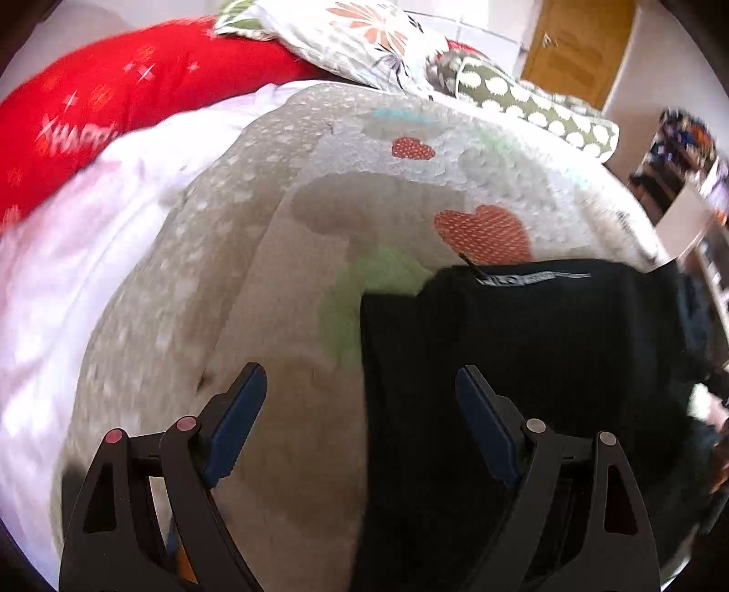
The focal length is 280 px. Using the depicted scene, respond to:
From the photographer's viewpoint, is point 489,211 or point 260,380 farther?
point 489,211

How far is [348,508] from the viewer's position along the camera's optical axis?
0.105 metres

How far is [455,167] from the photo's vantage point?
255mm

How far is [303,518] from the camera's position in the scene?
101 mm

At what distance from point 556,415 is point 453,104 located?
493mm

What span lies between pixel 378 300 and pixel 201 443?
12.2 centimetres

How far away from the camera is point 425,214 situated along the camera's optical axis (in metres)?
0.215

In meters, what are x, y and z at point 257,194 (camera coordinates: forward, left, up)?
(0.212, 0.086, 0.086)

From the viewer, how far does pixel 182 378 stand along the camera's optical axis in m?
0.129

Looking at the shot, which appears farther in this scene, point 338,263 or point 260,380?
point 338,263

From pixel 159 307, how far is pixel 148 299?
0.013 m

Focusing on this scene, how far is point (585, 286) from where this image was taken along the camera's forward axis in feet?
0.598

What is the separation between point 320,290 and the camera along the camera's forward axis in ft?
0.553

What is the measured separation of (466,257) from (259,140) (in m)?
0.239

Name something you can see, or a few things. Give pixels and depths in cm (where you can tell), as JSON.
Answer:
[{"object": "patterned quilt", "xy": [283, 283], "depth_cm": 16.9}, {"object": "floral pillow", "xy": [356, 41]}, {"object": "green spotted pillow", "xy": [533, 100], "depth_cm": 35.7}, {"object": "red pillow", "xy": [114, 100]}]

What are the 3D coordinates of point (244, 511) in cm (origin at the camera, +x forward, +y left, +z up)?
(9.8, 5.6, -10.3)

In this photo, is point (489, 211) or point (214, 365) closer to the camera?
point (214, 365)

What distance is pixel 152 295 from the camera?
153 millimetres
